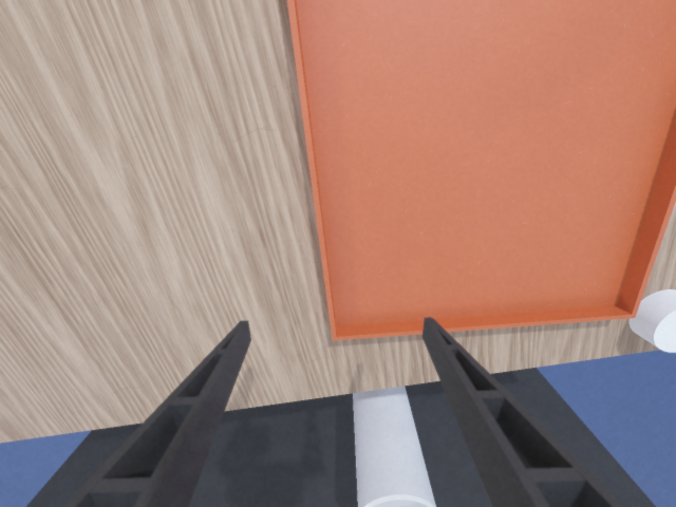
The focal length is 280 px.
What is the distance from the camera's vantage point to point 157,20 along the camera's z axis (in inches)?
6.43

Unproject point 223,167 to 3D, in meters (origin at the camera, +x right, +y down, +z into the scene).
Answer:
(-0.079, -0.060, 0.194)

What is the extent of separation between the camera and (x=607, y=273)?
217 mm

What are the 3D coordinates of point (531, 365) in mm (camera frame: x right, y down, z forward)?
(177, 103, 256)

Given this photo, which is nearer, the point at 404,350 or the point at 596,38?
the point at 596,38

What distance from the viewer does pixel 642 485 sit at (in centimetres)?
164.1

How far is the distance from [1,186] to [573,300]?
0.440m

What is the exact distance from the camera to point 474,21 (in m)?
0.160

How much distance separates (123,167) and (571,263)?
336 millimetres

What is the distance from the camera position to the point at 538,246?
210 mm

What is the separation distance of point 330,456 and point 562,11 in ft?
2.138

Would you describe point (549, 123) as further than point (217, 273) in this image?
No

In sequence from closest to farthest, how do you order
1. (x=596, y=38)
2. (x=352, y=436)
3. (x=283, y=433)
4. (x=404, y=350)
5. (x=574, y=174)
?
(x=596, y=38) → (x=574, y=174) → (x=404, y=350) → (x=352, y=436) → (x=283, y=433)

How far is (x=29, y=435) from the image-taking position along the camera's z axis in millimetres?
298

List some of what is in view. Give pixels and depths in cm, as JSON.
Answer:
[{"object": "tray", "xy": [486, 157], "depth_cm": 18.7}, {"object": "cylinder", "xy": [657, 320], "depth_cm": 21.5}]

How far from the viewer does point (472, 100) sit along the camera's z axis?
0.174 metres

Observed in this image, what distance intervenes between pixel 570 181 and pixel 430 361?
0.178 meters

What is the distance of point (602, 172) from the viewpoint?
0.621ft
